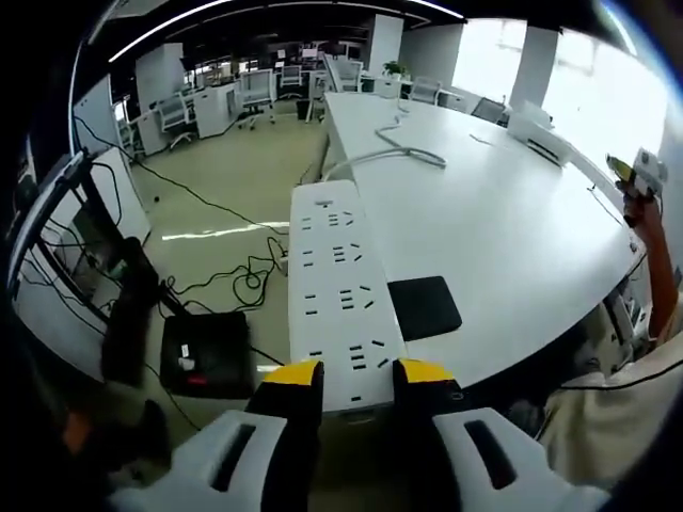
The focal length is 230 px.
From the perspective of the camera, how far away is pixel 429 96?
101.87 inches

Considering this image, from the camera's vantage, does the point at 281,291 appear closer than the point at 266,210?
Yes

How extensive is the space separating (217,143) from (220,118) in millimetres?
476

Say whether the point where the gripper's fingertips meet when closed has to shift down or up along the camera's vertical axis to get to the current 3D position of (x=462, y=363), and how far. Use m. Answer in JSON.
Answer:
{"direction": "down", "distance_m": 0.027}

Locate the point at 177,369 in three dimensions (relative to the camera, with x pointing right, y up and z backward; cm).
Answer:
(-73.1, -46.2, -61.9)

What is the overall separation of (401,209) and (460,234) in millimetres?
73

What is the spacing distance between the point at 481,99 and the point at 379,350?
323.5 cm

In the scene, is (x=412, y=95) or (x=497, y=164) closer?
(x=497, y=164)

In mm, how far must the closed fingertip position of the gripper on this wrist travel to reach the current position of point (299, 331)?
37

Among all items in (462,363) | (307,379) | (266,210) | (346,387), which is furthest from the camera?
(266,210)

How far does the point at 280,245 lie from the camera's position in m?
1.186

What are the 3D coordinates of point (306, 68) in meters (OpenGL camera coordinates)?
(-1.079, 4.238, -3.607)

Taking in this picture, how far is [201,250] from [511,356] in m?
1.434

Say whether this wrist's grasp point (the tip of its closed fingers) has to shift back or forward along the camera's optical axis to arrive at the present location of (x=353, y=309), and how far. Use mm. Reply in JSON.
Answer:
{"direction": "forward", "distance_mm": 24}

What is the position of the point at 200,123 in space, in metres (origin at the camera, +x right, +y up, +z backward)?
(-2.229, 1.937, -2.207)

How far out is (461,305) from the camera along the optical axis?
171 millimetres

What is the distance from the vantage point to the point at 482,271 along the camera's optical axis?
19.9 centimetres

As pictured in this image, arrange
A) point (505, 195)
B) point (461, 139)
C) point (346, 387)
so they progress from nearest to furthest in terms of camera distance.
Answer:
point (346, 387), point (505, 195), point (461, 139)

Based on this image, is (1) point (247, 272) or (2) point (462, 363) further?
(1) point (247, 272)

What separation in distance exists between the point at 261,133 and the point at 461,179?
116.26 inches

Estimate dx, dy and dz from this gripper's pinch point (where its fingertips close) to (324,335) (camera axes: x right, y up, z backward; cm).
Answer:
(-1.7, 0.1, -1.2)

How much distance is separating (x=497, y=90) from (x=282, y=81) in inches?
173.59

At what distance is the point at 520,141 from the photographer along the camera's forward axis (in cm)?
87.5

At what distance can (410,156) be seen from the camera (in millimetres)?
367

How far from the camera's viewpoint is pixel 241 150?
2.070 m

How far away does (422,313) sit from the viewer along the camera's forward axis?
163 millimetres

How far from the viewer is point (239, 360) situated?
718mm
